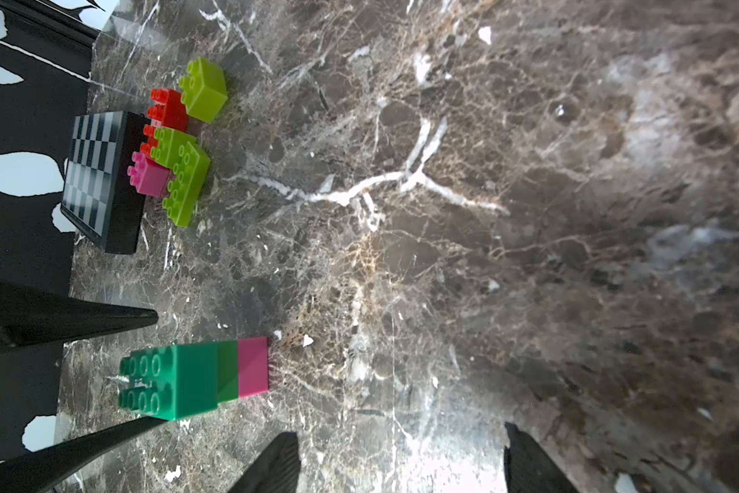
spatial distance the green brick at pixel (x=203, y=98) to the pink block at pixel (x=254, y=346) (inches)	8
